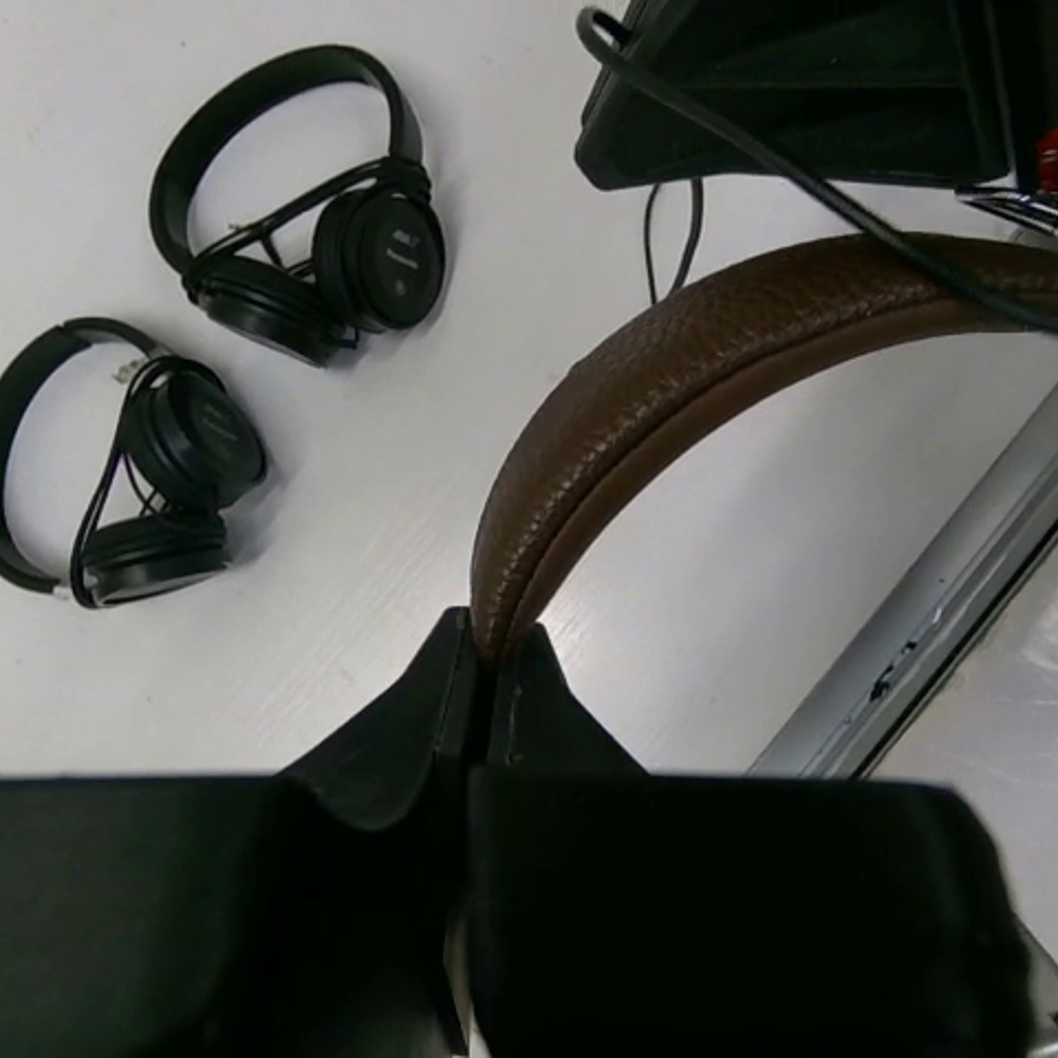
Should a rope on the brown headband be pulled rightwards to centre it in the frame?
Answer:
no
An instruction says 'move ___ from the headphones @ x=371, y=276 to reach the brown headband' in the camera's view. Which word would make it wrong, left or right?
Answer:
left
